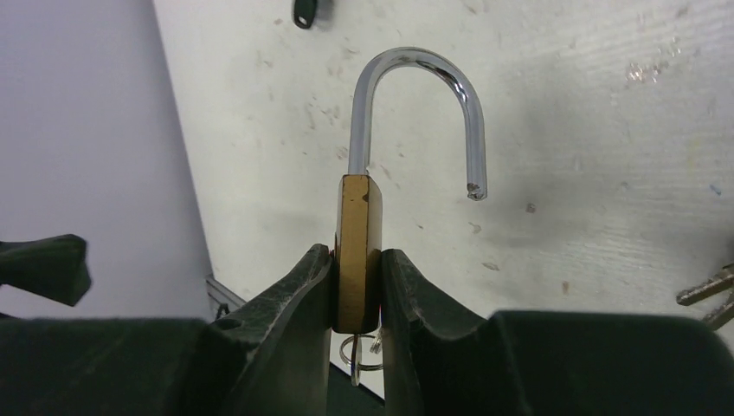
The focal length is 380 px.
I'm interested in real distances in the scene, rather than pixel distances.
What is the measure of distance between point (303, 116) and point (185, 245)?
49.8 centimetres

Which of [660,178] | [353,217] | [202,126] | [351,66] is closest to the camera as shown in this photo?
[353,217]

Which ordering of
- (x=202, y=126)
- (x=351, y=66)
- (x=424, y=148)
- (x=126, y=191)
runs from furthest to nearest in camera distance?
(x=126, y=191) → (x=202, y=126) → (x=351, y=66) → (x=424, y=148)

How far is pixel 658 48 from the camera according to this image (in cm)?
13.9

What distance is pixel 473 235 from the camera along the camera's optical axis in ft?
0.73

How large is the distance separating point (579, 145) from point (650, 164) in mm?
28

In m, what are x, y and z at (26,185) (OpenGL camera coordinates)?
(-0.513, 0.033, -0.563)

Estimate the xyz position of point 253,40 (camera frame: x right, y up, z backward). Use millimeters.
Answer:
(-113, 170, -380)

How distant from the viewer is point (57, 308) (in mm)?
598

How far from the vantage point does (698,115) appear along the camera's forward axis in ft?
0.44

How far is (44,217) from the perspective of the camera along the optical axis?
580 mm

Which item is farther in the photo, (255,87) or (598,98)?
(255,87)

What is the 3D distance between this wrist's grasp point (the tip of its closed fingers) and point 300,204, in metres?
0.24

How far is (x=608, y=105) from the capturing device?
0.15m

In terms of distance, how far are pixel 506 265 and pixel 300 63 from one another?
0.23m

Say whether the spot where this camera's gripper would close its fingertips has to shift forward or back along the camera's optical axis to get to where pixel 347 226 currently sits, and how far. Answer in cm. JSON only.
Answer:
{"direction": "back", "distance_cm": 2.8}

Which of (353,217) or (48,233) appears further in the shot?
(48,233)

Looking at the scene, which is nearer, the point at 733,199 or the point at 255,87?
the point at 733,199

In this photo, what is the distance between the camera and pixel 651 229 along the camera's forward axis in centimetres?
15.3

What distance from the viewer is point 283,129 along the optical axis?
1.225 ft

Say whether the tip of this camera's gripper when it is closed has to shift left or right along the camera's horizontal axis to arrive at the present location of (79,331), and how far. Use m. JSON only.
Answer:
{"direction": "left", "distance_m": 0.023}

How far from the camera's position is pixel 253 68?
1.293 ft

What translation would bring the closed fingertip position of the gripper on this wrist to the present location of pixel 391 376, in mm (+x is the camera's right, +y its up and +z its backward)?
(11, -30, 43)

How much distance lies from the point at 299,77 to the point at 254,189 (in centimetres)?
17.9

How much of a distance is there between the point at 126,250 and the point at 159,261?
5.8 centimetres

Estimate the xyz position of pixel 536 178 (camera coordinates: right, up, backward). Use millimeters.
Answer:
(85, 14, -186)

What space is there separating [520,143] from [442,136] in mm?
50
